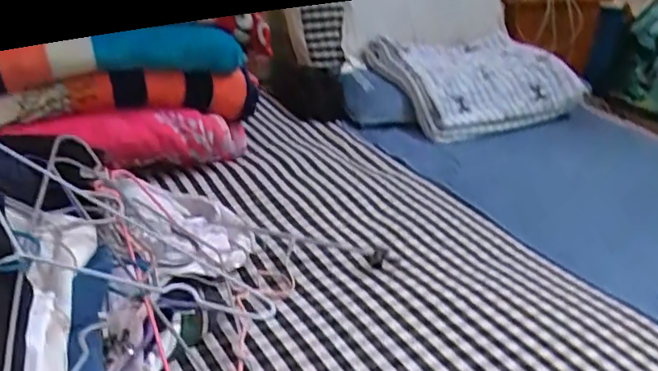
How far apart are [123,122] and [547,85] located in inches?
36.72

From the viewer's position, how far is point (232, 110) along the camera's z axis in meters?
1.293

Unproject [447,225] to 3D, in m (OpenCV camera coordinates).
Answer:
(0.181, 0.061, 0.927)

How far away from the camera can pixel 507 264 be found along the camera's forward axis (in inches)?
33.56

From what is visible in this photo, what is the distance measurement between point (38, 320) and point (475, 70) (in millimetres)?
1125

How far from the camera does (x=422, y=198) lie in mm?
1001

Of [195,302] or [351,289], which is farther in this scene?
[351,289]

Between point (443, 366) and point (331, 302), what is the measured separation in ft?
0.549

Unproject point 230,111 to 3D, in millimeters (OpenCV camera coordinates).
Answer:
(-210, -157, 1286)

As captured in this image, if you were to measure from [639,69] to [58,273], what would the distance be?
1.782 metres

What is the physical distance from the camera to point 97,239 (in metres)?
0.646

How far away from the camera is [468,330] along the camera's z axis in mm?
708

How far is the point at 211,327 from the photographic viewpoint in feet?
2.292

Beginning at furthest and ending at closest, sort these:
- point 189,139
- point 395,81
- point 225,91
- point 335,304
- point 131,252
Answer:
1. point 395,81
2. point 225,91
3. point 189,139
4. point 335,304
5. point 131,252

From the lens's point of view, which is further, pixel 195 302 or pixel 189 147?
pixel 189 147

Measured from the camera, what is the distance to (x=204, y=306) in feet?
2.318

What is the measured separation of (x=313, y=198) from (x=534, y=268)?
0.370 m

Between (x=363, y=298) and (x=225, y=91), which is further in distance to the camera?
(x=225, y=91)

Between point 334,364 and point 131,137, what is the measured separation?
55.0cm

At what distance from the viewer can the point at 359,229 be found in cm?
93.0

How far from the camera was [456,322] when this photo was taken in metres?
0.722

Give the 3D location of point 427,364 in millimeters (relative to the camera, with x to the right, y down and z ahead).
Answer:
(108, 195, 657)

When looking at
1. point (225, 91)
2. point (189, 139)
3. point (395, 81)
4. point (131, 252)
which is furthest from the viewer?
point (395, 81)
